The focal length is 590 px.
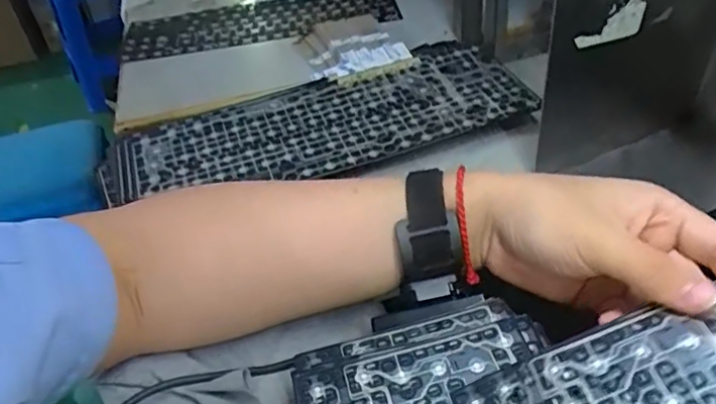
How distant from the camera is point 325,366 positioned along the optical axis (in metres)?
0.318

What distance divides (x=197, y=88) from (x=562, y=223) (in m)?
0.597

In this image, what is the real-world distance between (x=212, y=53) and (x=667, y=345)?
0.587m

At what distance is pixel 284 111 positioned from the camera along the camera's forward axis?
0.531 m

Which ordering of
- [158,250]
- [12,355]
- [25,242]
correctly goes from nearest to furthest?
[12,355] → [25,242] → [158,250]

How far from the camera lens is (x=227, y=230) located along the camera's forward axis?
0.334 m

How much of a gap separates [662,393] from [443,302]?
12.4 cm

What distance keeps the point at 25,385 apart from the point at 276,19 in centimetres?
59.1

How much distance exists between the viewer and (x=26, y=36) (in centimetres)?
224.8

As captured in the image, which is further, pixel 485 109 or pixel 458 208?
pixel 485 109

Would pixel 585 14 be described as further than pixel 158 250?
Yes

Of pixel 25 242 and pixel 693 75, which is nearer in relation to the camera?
pixel 25 242

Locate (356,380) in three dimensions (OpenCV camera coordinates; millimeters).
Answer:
(-1, 92, 306)

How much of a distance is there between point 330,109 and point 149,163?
0.531ft

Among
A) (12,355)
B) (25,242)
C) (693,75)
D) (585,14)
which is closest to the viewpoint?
(12,355)

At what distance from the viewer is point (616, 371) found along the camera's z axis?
268 millimetres

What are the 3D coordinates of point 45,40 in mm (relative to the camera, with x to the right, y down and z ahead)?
(-1126, -581, 2145)

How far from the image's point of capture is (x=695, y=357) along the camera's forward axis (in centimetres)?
25.6

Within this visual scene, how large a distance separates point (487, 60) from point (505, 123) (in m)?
0.089

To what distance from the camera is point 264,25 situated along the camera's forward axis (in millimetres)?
746

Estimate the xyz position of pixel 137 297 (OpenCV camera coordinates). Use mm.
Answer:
(-124, 54, 335)

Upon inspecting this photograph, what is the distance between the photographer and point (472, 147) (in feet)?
1.707

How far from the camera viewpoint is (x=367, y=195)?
0.342 m
